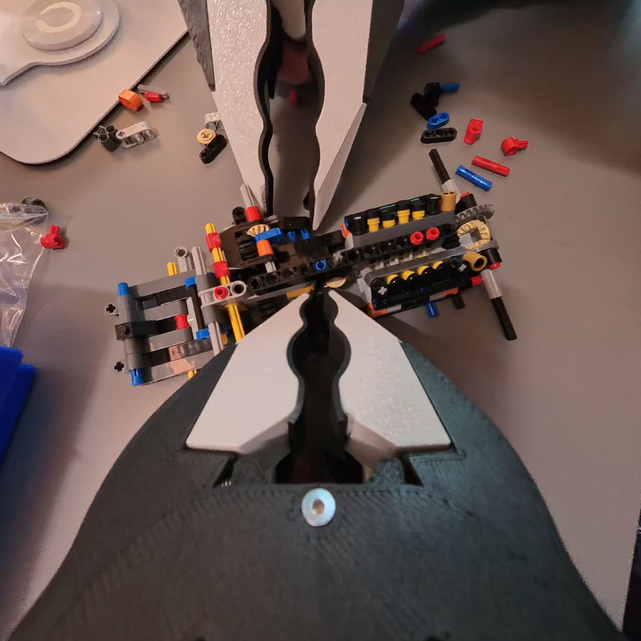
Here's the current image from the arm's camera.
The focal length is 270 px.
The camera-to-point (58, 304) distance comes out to 16.3 cm.
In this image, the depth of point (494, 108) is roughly 19.1 cm.
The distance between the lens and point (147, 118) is 19.9 cm.
